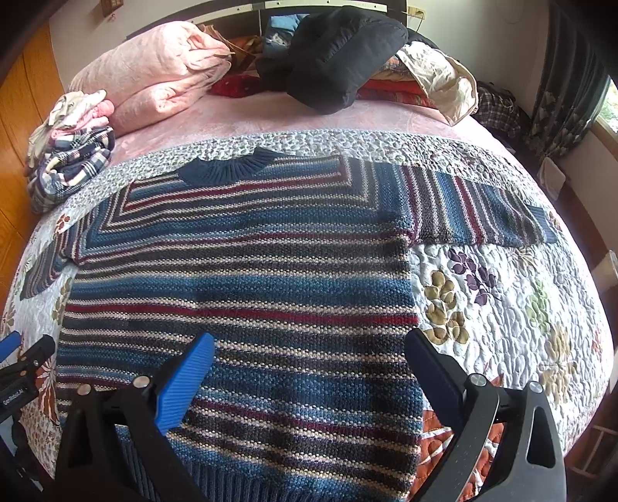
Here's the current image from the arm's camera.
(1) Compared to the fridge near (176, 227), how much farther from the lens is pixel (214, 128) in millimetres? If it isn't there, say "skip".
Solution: skip
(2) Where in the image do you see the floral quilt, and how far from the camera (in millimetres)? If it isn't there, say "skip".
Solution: (502, 309), 229 mm
